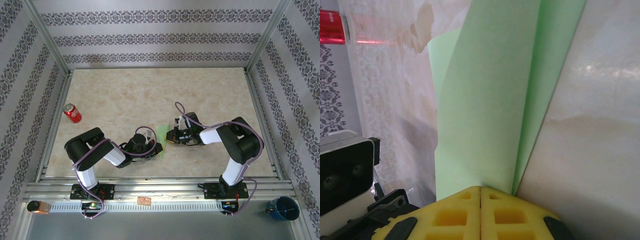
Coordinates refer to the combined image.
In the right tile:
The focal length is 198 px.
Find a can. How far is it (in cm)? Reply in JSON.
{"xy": [331, 27], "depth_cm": 39.8}
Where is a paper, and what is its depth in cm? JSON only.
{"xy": [490, 110], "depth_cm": 7.7}
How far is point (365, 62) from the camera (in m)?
0.317
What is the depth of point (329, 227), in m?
0.137
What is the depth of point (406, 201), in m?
0.192
